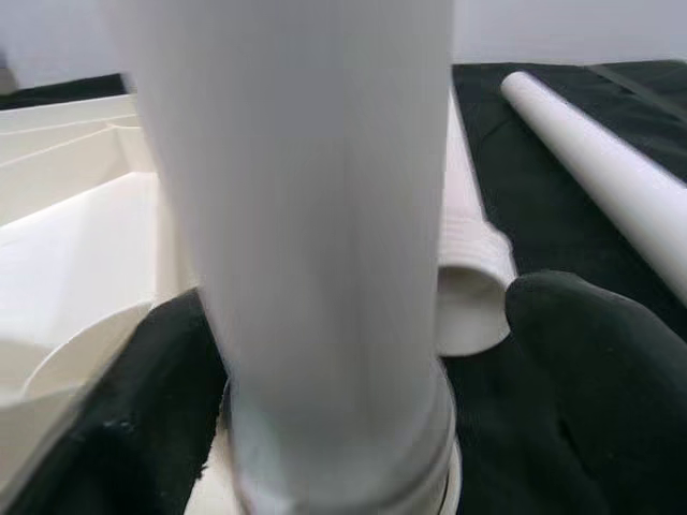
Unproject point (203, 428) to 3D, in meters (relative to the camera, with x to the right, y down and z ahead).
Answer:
(-0.023, 0.029, 0.071)

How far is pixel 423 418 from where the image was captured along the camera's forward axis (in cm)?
8.2

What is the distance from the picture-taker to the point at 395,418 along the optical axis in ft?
0.248

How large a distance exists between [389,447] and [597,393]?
0.035m

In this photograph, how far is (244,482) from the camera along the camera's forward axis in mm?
82

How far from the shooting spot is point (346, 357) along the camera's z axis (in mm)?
64

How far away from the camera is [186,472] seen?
67mm

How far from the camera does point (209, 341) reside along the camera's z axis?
7.2 centimetres

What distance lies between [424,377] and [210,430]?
3.9 cm

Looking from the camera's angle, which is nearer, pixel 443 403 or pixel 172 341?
pixel 172 341

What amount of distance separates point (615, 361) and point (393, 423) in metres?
0.037

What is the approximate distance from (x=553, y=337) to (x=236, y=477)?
0.218ft

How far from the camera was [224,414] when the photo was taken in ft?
0.264

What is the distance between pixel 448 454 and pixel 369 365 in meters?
0.040

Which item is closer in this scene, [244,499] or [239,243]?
[239,243]

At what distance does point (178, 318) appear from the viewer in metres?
0.071

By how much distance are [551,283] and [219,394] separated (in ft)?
0.218

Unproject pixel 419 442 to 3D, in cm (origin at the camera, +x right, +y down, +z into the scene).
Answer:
(1.4, 3.6, 8.1)

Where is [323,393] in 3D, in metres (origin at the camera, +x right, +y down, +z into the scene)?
(-0.003, 0.022, 0.067)

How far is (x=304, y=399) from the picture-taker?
6.8 centimetres
